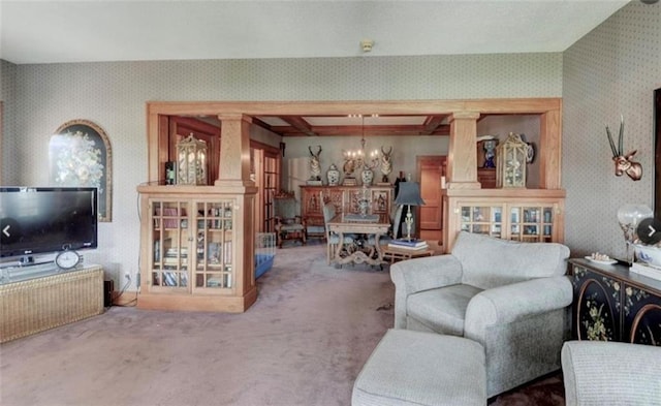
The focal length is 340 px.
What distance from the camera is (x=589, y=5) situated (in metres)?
2.31

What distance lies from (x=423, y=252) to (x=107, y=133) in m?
3.69

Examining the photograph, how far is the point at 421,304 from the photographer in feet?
7.59

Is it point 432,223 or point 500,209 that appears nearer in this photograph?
point 500,209

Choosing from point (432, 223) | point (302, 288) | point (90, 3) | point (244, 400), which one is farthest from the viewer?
point (432, 223)

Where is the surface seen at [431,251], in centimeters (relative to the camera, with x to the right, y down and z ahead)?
(120, 58, 404)

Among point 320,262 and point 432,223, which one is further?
point 432,223

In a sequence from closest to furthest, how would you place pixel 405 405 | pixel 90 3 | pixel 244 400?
pixel 405 405, pixel 244 400, pixel 90 3

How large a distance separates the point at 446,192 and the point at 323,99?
1509 mm

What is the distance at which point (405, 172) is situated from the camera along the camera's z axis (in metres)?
8.05

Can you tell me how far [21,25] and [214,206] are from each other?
2.07 meters

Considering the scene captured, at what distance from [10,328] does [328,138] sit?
6.53 metres

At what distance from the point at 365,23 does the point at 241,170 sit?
1778 mm

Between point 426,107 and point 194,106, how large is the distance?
2309mm

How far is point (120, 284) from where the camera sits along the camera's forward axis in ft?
11.8

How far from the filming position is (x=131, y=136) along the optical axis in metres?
3.52

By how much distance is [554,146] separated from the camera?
3.14 metres

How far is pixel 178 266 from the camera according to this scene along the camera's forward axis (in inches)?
136

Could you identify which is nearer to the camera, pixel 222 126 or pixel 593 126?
pixel 593 126

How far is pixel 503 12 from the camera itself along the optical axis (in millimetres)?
2424

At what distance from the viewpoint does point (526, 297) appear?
6.57ft

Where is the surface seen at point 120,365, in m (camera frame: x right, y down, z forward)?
(-1.46, 1.12, 2.34)

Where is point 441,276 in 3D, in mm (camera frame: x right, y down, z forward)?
(859, 568, 2611)
